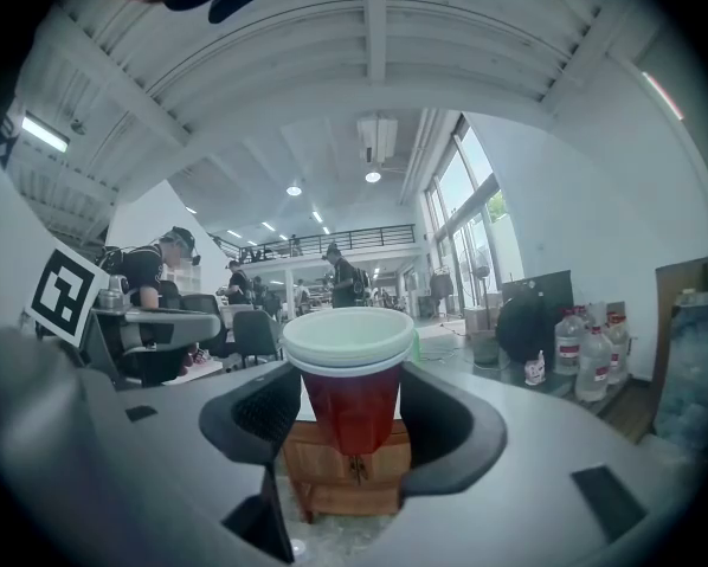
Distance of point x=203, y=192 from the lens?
5.191 metres
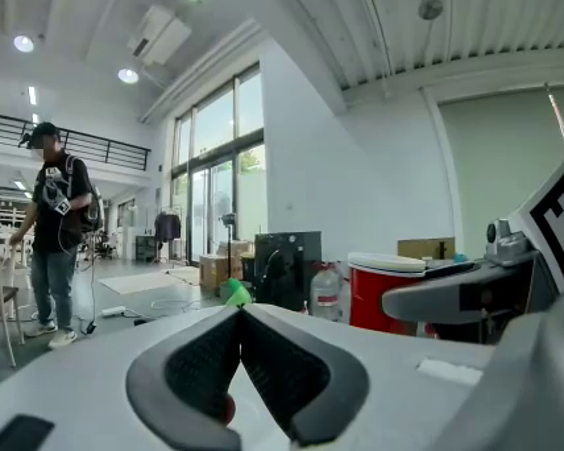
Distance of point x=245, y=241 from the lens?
3.169 metres
